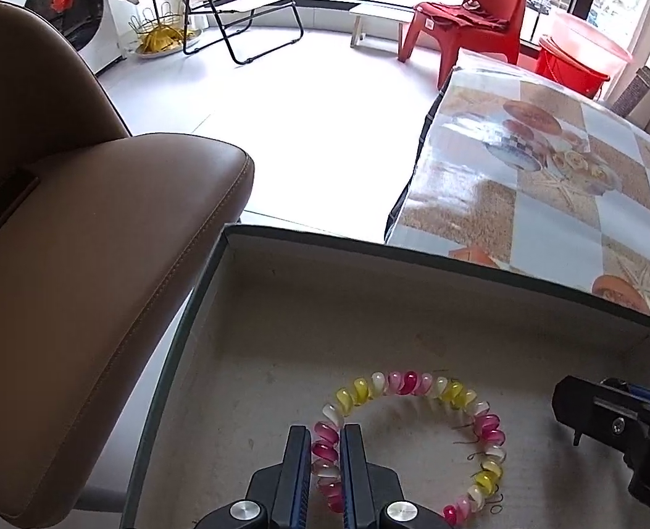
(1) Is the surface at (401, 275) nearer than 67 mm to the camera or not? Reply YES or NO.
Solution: NO
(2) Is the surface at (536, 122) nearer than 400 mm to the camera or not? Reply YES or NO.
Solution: YES
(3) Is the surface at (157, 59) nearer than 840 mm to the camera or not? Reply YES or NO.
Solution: NO
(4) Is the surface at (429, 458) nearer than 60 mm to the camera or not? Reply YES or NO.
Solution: NO
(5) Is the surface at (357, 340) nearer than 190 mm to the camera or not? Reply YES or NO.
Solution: YES
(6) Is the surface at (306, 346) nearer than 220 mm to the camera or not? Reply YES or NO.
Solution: YES
